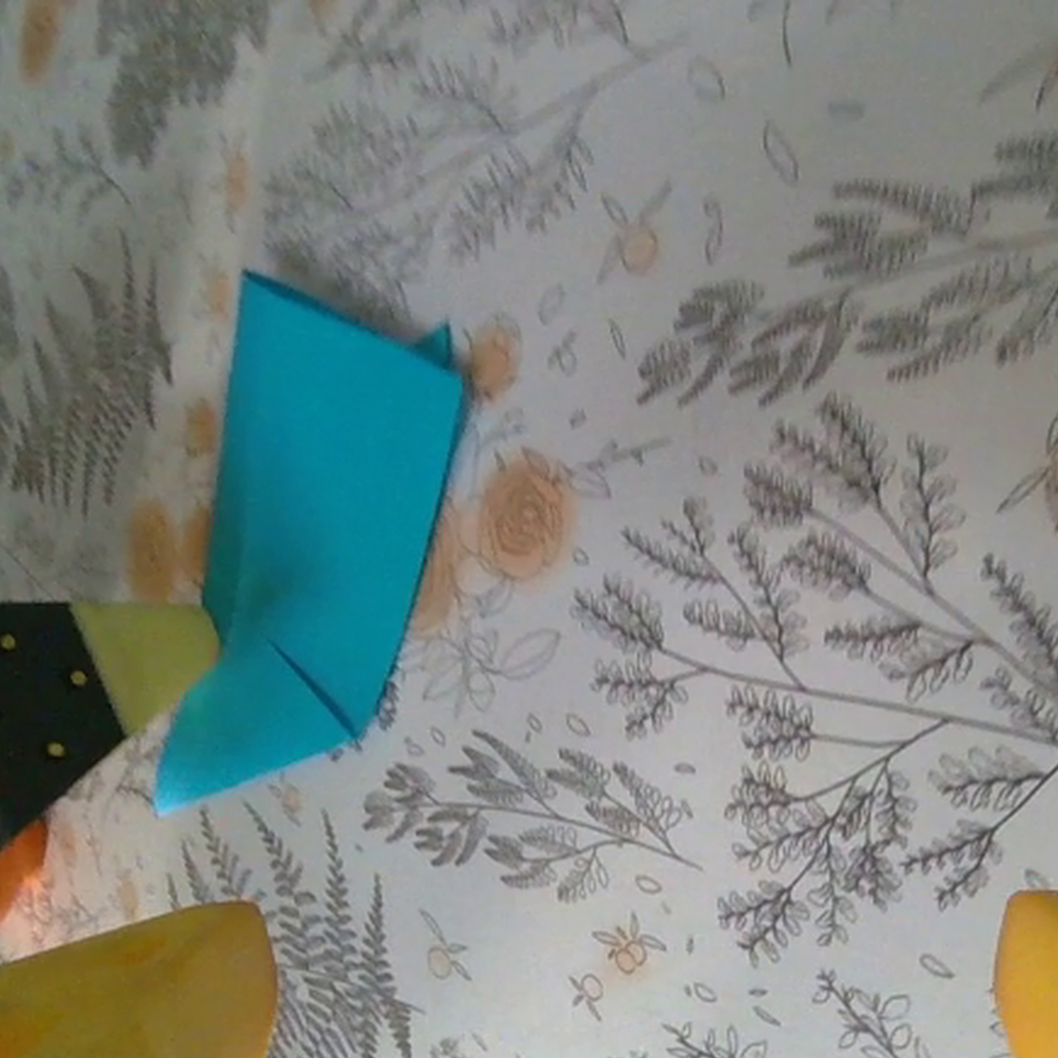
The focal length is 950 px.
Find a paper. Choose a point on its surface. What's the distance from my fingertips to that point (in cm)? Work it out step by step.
Where the fingertips would meet: at (636, 944), depth: about 9.3 cm
Paper: at (314, 570), depth: about 26.0 cm
Forward = object depth - fingertip depth = 26.0 - 9.3 = 16.7 cm
Right of the fingertips: about -8.6 cm
Down from the fingertips: about -3.9 cm
Total distance = sqrt(forward^2 + right^2 + down^2) = sqrt(16.7^2 + (-8.6)^2 + (-3.9)^2) = 19.2 cm
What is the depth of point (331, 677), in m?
0.261
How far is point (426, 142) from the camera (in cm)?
23.8
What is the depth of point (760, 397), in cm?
17.9
